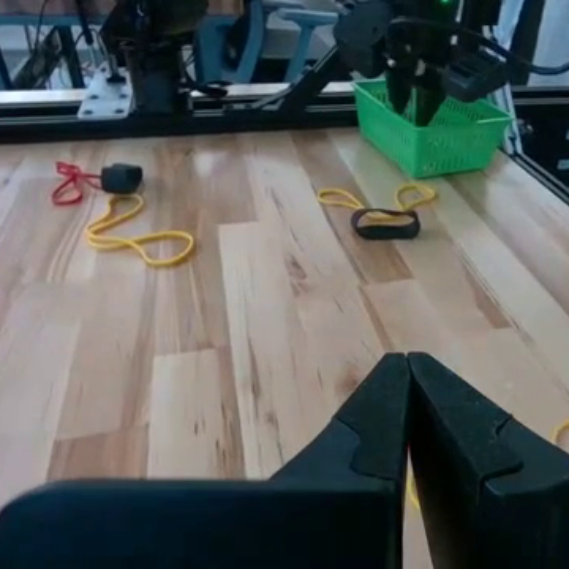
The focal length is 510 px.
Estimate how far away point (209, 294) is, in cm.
34.2
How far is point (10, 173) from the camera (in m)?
0.467
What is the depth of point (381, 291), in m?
0.355
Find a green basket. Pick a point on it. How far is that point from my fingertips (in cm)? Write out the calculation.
Where the fingertips would meet: at (411, 378), depth ≈ 11.0 cm
Green basket: at (446, 147), depth ≈ 48.5 cm
Ahead = object depth − fingertip depth = 48.5 − 11.0 = 37.5 cm
Right of the fingertips ≈ 6.9 cm
Down from the fingertips ≈ -15.3 cm
Distance = √(ahead² + right² + down²) = √(37.5² + 6.9² + (-15.3)²) = 41.1 cm
